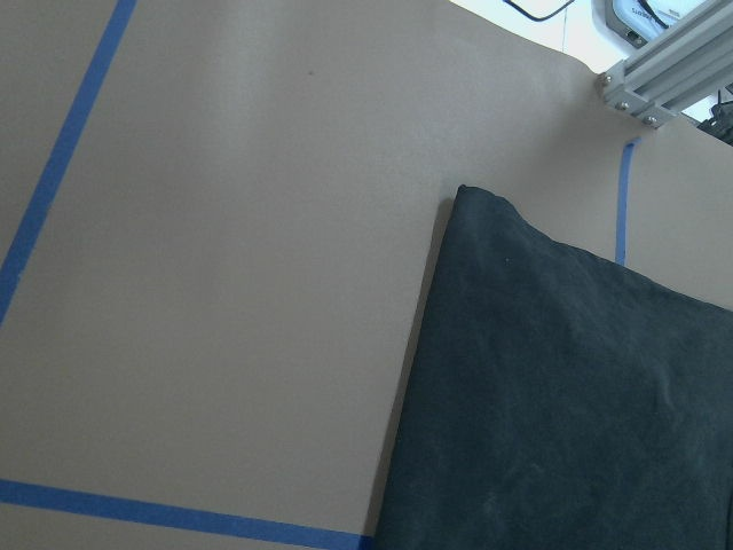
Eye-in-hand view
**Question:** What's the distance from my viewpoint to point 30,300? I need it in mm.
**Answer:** 270 millimeters

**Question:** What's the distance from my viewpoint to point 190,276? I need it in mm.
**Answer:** 303 millimeters

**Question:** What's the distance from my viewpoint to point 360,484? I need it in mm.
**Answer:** 311 millimeters

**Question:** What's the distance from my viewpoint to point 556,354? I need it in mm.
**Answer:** 376 millimeters

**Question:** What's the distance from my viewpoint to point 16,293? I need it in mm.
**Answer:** 269 millimeters

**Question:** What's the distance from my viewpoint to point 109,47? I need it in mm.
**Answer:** 317 millimeters

